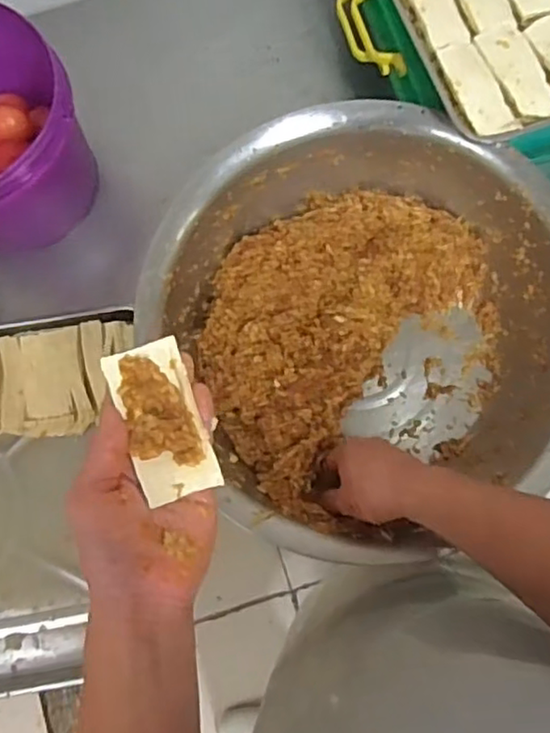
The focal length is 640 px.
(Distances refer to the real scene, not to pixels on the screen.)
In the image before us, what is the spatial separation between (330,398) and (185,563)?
31.6 cm

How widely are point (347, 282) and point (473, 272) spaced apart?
0.577ft

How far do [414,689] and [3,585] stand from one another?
539 millimetres

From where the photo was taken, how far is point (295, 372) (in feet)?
2.260

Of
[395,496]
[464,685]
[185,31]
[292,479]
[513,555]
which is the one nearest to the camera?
[464,685]

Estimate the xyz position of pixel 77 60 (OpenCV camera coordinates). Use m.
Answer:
(-0.252, -0.390, 0.828)

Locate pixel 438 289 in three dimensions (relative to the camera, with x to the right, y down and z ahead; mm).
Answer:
(202, -95, 789)

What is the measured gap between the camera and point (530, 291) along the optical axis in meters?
0.731

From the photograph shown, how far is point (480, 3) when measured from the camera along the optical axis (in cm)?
69.8

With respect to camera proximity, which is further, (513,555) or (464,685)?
(513,555)

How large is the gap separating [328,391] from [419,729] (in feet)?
1.256

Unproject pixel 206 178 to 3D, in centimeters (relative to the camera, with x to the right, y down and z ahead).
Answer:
(-7.3, -20.1, 69.3)

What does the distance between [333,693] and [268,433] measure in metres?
0.278

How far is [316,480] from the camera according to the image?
0.684m

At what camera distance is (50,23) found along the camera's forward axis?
80.2 cm

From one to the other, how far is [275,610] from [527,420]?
935mm

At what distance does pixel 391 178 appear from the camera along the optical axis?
785 millimetres

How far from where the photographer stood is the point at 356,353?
0.722 meters

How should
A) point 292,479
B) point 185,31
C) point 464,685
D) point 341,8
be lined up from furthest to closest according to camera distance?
1. point 185,31
2. point 341,8
3. point 292,479
4. point 464,685

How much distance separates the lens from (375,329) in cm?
72.4

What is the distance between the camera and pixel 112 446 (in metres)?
0.441

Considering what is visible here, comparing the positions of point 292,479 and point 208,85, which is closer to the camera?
point 292,479
